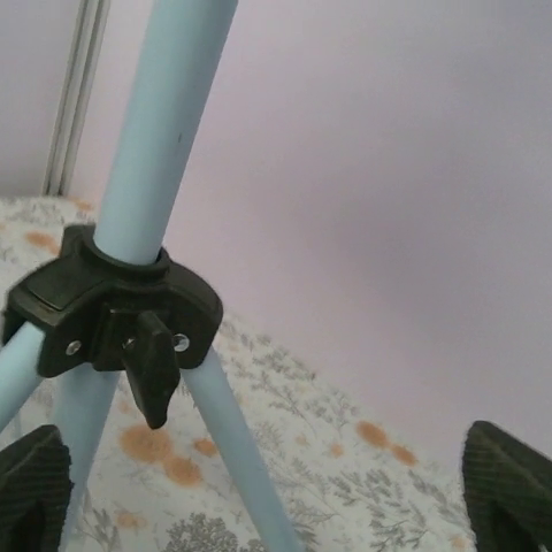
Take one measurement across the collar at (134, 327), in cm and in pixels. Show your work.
True size ~ 5.7 cm
Opposite edges: (27, 276), (203, 360)
Size in the image = sqrt((203 - 27)**2 + (360 - 276)**2) = 195 px
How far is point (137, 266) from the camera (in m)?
0.136
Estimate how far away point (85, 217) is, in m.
0.776
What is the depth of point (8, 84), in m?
0.703
